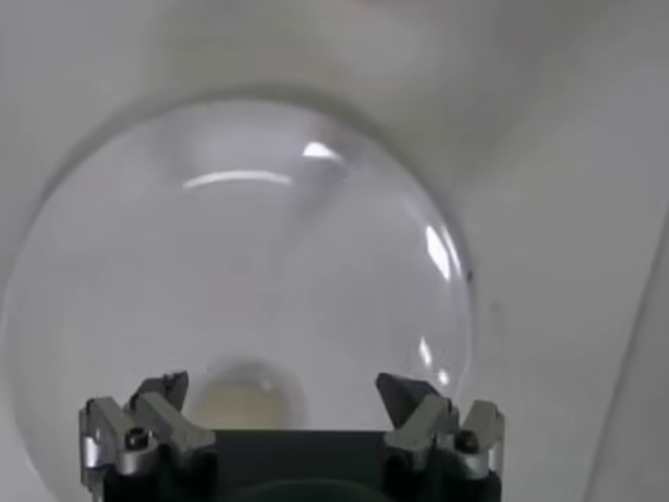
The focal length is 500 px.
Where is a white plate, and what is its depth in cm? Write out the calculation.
Position in the image: (240, 257)
Edges: (4, 350), (441, 220)
Size in pixels = sqrt((441 - 4)^2 + (350 - 220)^2) = 456 px
True size ≈ 31.8 cm
Depth = focal length * true size / size in pixels = 500 * 31.8 / 456 = 34.9 cm
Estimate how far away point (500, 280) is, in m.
0.38
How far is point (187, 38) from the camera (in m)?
0.34
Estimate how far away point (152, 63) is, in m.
0.34
